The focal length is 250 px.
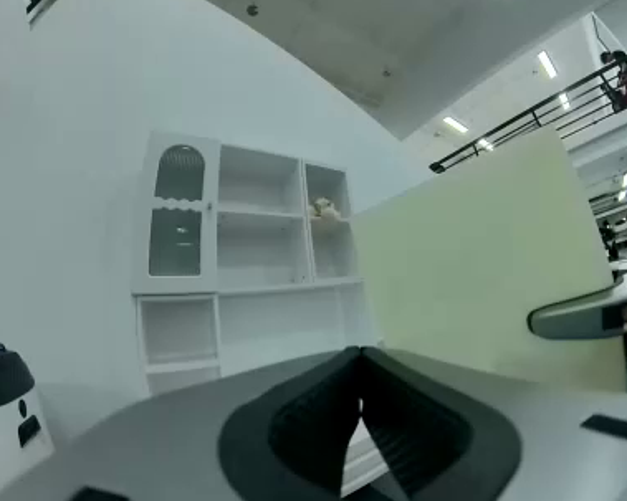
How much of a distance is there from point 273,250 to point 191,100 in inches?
38.09

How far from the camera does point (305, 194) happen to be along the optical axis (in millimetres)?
1168

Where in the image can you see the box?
(488, 263)

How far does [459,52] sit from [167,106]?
5.142 m

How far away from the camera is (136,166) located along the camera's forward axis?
1.015m

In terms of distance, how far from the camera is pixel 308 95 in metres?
1.656

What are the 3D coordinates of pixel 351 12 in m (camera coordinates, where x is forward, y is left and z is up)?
(3.169, -0.506, 4.100)

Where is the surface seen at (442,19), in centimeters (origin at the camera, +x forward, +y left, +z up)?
(309.2, -226.2, 432.0)

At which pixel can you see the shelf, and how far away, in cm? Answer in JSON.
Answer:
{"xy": [245, 247], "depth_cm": 121.8}

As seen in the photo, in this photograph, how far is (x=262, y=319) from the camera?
3.931ft

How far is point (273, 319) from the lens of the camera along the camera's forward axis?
1.224m

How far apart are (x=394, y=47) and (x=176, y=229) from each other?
5.230 metres

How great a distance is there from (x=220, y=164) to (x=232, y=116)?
1.319ft

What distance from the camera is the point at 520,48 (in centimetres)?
247.9

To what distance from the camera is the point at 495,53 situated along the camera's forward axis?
285.4 cm

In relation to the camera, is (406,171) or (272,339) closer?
(272,339)

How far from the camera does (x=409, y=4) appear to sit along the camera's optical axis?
2.931m

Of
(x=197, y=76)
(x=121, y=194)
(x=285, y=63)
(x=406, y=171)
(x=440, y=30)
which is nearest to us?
(x=121, y=194)

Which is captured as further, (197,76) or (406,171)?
(406,171)
